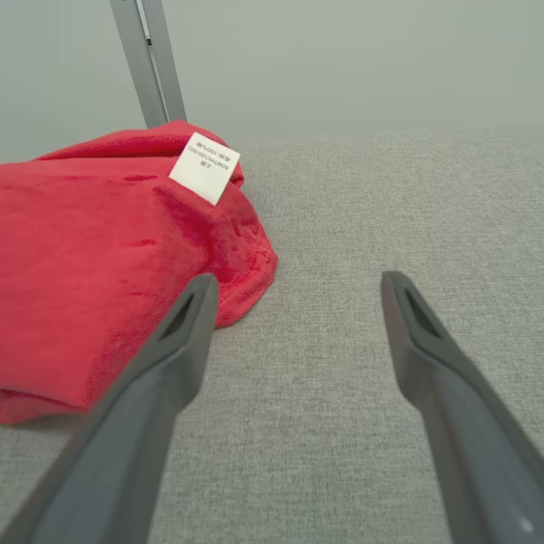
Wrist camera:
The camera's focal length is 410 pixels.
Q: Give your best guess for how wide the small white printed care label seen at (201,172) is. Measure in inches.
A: Approximately 1.1 in.
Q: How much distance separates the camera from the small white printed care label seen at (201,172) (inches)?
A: Estimated at 8.0 in.
